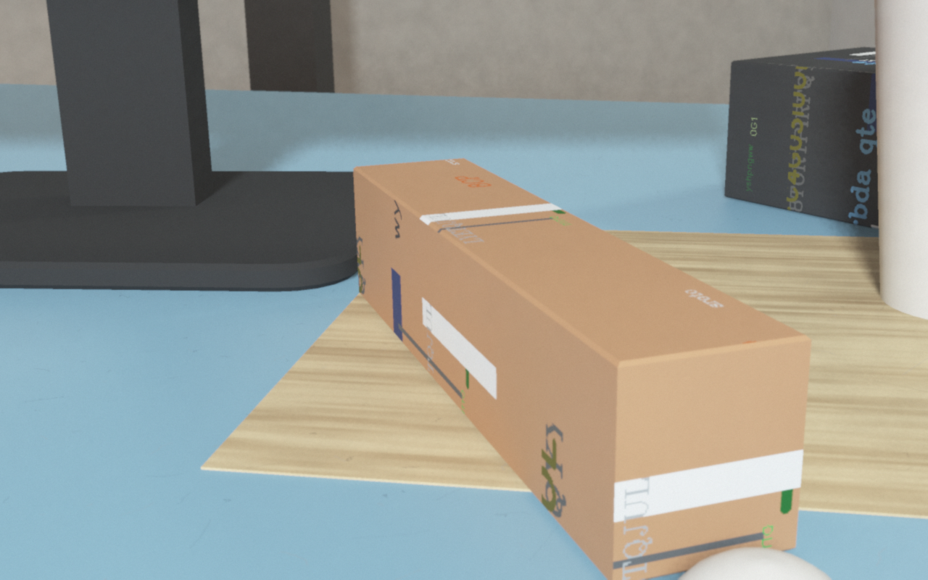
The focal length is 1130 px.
Check: the point at 384,190 nearer than 0.2 metres to camera? Write 1 for yes and 0 for no.
Answer:
0
Check: the point at 505,444 nearer than 0.5 metres to camera? Write 1 for yes and 0 for no.
Answer:
1
Check: the box at pixel 591,366 nearer than 0.5 metres to camera? Write 1 for yes and 0 for no.
Answer:
1
Check: the point at 924,198 nearer than 0.4 metres to camera? Write 1 for yes and 0 for no.
Answer:
1
Check: the point at 88,525 nearer than 0.52 metres to camera? Write 1 for yes and 0 for no.
Answer:
1
Check: the point at 721,454 nearer than 0.1 metres to camera? Write 1 for yes and 0 for no.
Answer:
0
Please tell me the depth of the point at 890,234 as seen from the camera. Answer in m. Leave out the unit.
Answer:
0.356
